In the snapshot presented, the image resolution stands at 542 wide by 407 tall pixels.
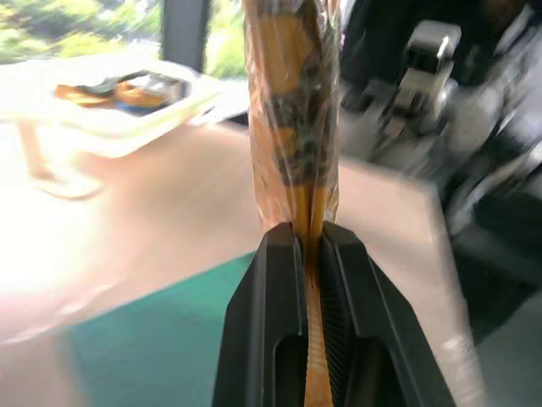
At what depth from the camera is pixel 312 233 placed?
3.38 inches

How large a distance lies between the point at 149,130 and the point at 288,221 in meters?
0.438

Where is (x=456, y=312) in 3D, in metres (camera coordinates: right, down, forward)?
(0.210, 0.122, 0.373)

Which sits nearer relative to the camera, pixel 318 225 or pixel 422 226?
pixel 318 225

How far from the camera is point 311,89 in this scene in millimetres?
79

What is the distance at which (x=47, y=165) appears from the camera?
0.449 metres

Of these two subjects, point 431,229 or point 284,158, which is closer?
point 284,158

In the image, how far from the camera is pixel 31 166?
443 millimetres

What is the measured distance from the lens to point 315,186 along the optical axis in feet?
0.277

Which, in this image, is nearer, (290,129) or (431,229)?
(290,129)

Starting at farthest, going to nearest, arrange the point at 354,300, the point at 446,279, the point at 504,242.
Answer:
1. the point at 504,242
2. the point at 446,279
3. the point at 354,300

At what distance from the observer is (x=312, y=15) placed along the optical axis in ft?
0.245

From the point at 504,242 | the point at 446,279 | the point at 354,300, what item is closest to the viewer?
the point at 354,300

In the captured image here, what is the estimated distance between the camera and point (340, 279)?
67 millimetres

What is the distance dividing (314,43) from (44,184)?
46.1 cm

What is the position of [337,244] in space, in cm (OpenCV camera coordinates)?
(1.5, 0.9, 7.6)

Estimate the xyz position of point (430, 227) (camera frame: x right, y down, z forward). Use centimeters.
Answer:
(26.5, 3.8, 55.0)

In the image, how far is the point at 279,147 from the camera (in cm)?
8.4

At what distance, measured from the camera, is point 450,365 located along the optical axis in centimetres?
31.9

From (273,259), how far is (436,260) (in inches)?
18.10

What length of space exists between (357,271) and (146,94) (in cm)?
53.5

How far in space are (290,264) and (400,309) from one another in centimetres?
2.3

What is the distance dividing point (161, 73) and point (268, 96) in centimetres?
57.4
